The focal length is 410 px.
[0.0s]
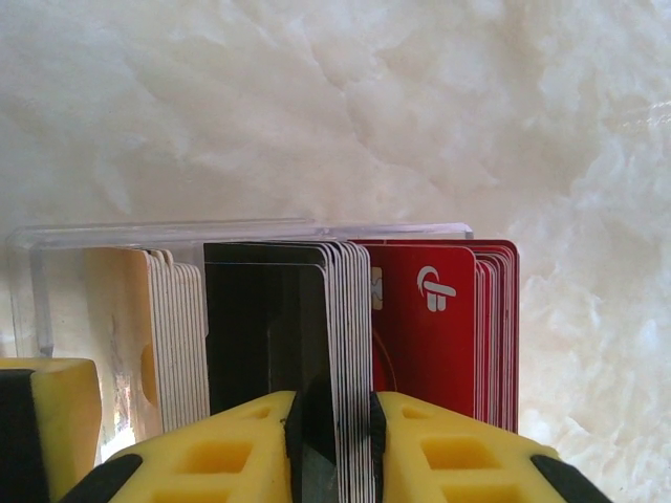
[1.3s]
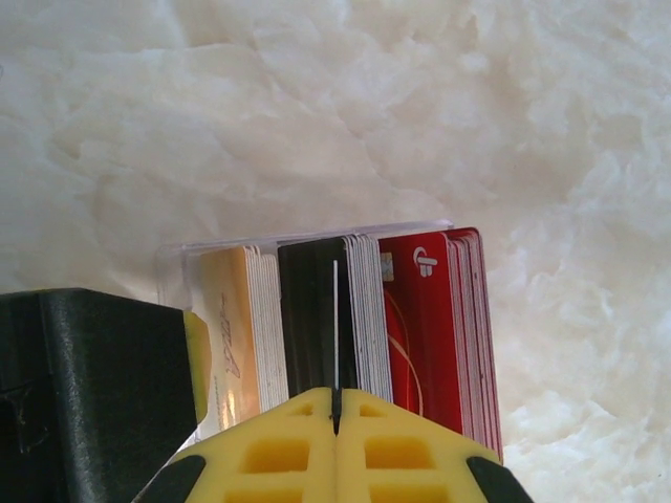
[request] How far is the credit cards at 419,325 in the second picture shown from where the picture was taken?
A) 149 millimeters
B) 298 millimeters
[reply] A
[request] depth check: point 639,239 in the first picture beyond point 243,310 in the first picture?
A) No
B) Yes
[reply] B
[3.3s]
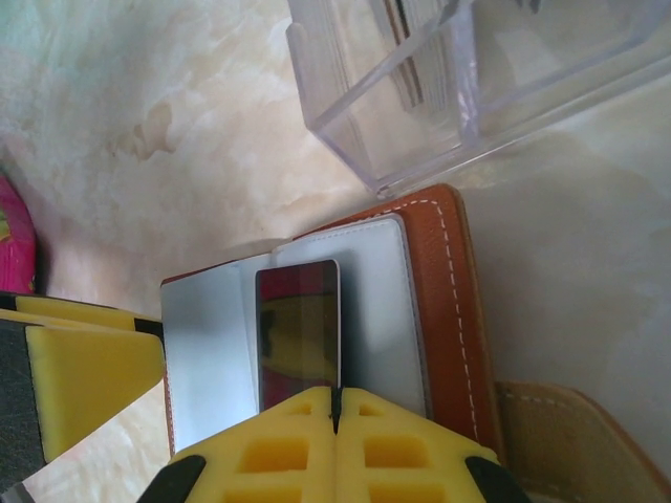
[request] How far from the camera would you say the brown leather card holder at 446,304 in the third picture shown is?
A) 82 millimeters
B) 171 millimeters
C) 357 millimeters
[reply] A
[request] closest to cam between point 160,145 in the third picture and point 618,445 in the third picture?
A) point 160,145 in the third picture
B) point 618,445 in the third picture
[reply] B
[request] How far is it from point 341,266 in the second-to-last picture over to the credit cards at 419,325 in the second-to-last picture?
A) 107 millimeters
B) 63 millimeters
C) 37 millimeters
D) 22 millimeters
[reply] C
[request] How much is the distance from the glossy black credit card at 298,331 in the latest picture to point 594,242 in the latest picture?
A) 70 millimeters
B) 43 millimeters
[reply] A
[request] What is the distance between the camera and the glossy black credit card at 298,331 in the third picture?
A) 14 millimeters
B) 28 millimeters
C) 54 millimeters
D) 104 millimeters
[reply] D
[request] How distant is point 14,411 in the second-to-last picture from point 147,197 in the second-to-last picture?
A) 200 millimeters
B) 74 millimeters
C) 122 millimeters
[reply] C
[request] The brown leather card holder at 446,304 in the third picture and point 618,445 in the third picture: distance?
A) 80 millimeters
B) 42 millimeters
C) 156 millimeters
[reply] B
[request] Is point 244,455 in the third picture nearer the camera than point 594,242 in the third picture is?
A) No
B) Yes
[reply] B
